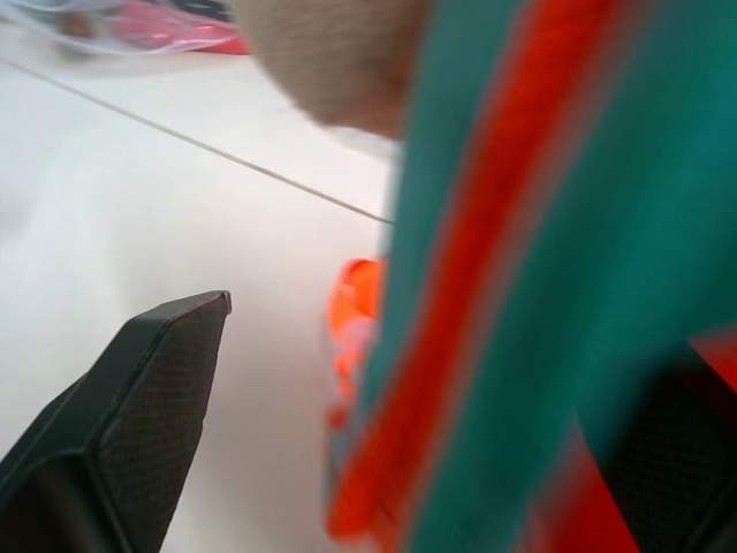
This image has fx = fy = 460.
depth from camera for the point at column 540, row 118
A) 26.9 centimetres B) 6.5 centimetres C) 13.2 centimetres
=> B
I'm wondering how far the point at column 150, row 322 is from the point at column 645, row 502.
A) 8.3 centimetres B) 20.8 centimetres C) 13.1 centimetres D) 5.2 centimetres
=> A
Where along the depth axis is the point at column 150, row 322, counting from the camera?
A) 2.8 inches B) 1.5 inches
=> A
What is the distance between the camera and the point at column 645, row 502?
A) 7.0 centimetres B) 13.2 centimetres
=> A
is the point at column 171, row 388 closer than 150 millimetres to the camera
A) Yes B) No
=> A
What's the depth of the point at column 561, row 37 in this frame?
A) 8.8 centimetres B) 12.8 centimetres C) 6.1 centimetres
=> C
